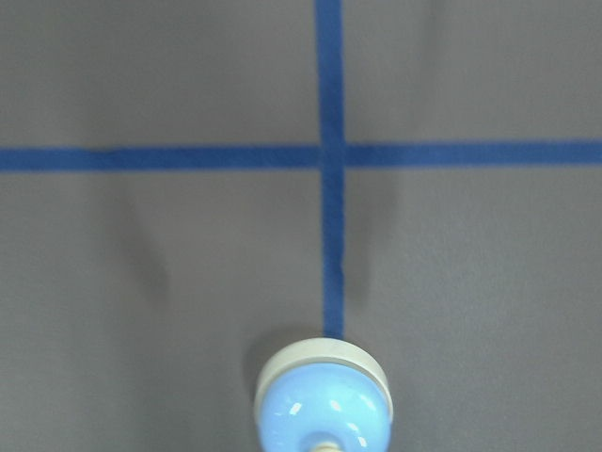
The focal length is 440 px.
| the spot at pixel <231, 427> minus the spot at pixel <174, 82> depth | 4.9cm |
| the spot at pixel <251, 382> minus the spot at pixel <531, 217> depth | 2.7cm |
| the spot at pixel <115, 378> distance from lens | 20.6cm |
| measured depth of the spot at pixel <39, 357> | 20.4cm |
| the spot at pixel <122, 366> observed depth | 20.4cm |
| Distance (the spot at pixel <122, 366>, the spot at pixel <174, 82>) | 13.1cm |
| range the spot at pixel <531, 217> to the spot at pixel <251, 382> | 14.2cm |
